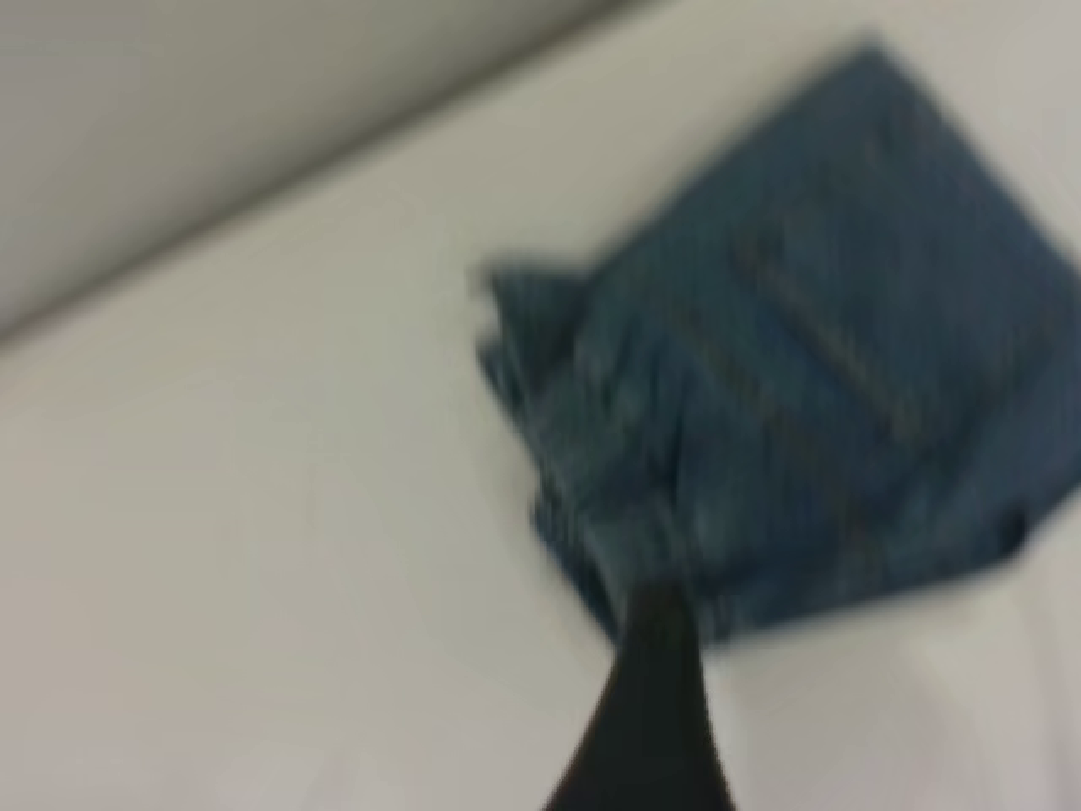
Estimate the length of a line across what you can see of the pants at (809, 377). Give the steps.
Real size ≈ 25.8 cm
Endpoints: (543, 537), (1043, 238)
Size in the image = √((1043 - 543)² + (537 - 238)²) = 583 px
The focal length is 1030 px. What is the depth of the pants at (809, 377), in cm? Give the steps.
Distance = focal length × real size / size in the image = 1030 × 25.8 / 583 = 45.6 cm
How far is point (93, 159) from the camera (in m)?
0.510
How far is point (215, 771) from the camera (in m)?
0.504
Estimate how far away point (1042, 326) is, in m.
0.444
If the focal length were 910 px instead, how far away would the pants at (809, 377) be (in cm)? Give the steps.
Distance = focal length × real size / size in the image = 910 × 25.8 / 583 = 40.3 cm
